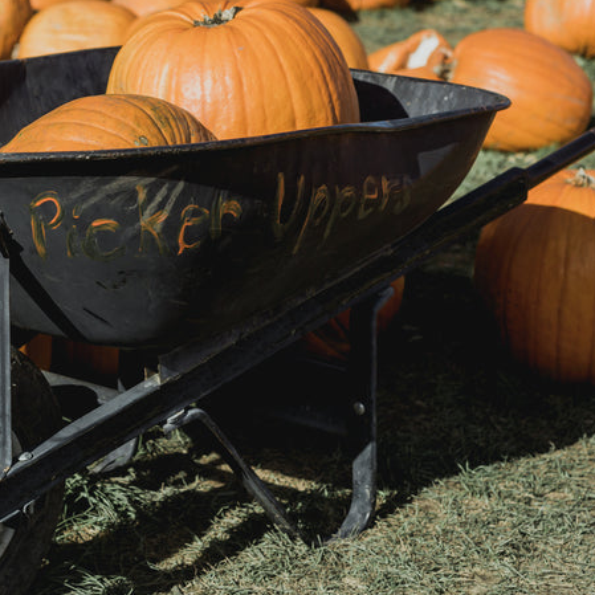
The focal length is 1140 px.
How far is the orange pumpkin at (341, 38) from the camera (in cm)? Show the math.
Endpoints: (323, 9), (366, 69)
True size ~ 34.4 cm
Size in the image = sqrt((366 - 323)**2 + (69 - 9)**2) = 74 px
Distance = focal length * true size / size in the image = 1140 * 34.4 / 74 = 529.9 cm
